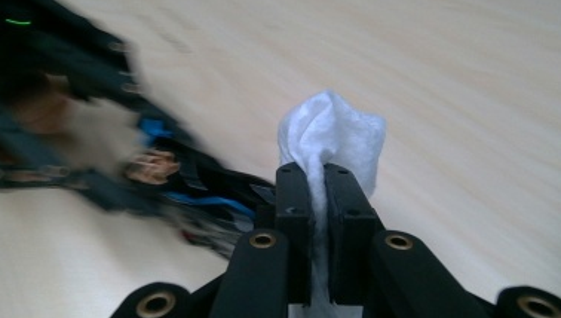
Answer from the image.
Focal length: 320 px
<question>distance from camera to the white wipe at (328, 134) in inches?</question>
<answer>4.3 in</answer>
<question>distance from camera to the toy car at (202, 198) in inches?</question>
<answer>4.9 in</answer>
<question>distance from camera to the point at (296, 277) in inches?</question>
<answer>2.9 in</answer>
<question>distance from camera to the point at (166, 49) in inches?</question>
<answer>11.7 in</answer>
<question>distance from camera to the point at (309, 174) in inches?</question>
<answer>3.8 in</answer>
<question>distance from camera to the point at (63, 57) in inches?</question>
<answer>5.8 in</answer>
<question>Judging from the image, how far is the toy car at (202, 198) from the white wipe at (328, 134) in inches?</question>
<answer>2.2 in</answer>
